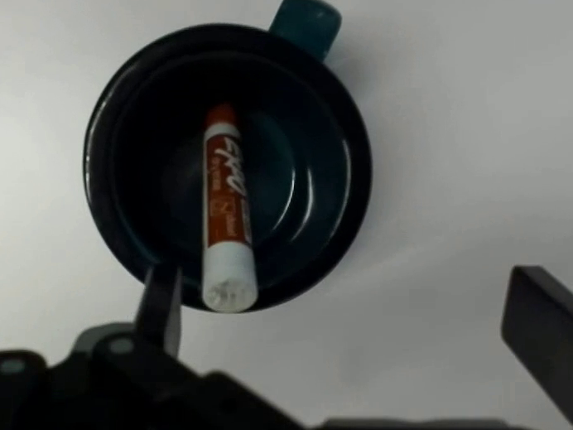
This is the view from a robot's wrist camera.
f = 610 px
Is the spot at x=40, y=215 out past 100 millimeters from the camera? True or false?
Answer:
true
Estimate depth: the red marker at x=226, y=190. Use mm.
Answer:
208 millimeters
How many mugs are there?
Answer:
One mug.
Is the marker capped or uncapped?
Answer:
The marker appears to be capped.
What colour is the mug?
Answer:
The mug is dark teal.
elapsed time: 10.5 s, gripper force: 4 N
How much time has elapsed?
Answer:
The elapsed time is 10.5 s.
